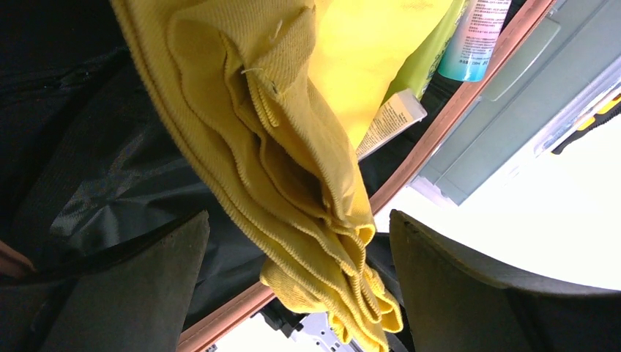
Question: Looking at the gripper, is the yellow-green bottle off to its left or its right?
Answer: right

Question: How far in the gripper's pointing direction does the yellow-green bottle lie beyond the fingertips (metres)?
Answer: 0.203

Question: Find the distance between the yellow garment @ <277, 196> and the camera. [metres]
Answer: 0.126

